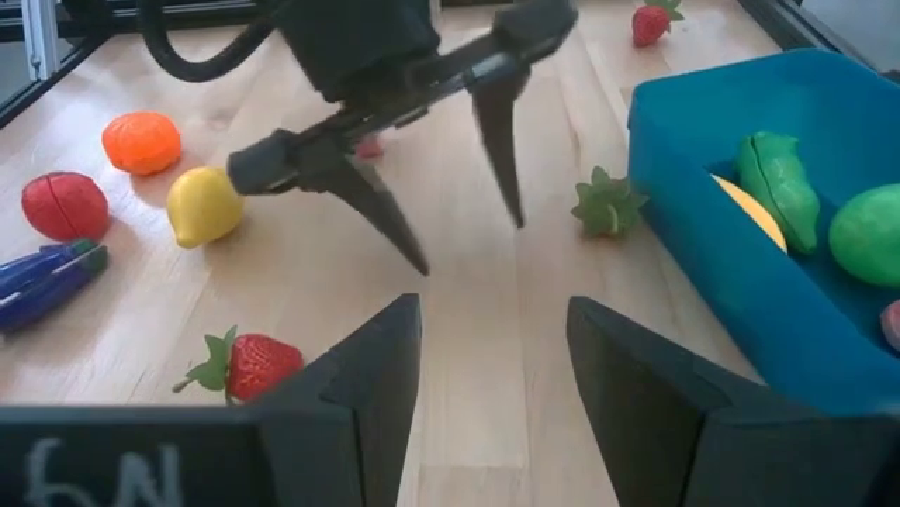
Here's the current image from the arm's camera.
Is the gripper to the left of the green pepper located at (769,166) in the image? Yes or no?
Yes.
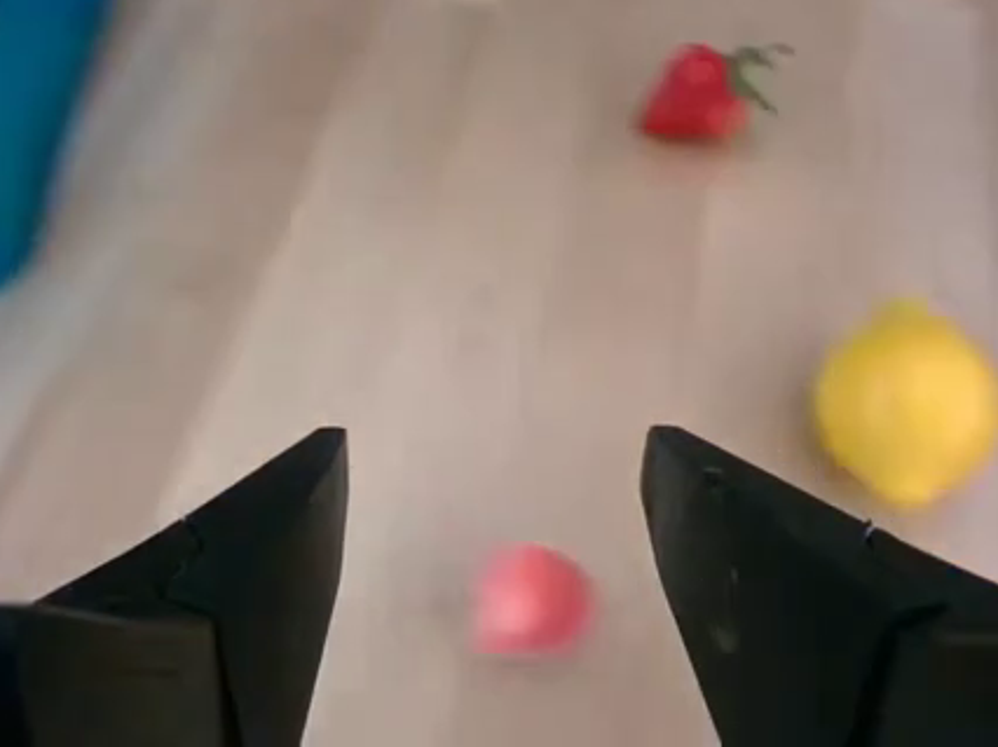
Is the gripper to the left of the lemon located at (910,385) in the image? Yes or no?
Yes.
